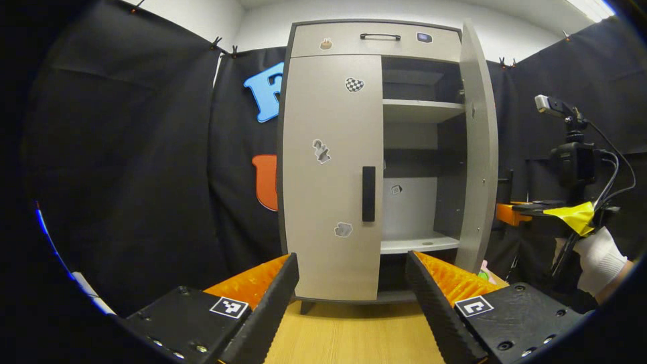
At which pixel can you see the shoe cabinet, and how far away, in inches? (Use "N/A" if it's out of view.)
(333, 168), 20.0 inches
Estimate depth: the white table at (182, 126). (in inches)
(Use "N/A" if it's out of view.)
N/A
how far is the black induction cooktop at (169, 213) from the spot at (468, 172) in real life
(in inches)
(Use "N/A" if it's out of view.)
N/A
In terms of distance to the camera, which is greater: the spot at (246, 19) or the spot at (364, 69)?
The spot at (246, 19).
